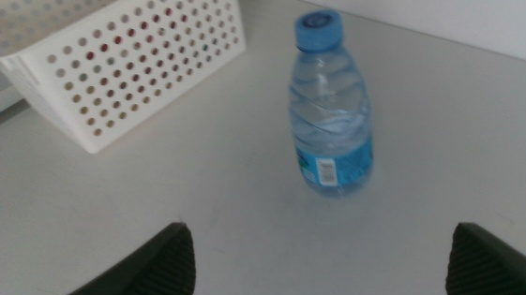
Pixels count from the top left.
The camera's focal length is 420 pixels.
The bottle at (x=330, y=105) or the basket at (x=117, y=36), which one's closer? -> bottle
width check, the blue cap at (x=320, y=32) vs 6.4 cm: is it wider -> No
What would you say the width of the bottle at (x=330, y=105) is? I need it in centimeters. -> 6.0
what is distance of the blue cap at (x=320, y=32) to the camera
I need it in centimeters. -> 27.3
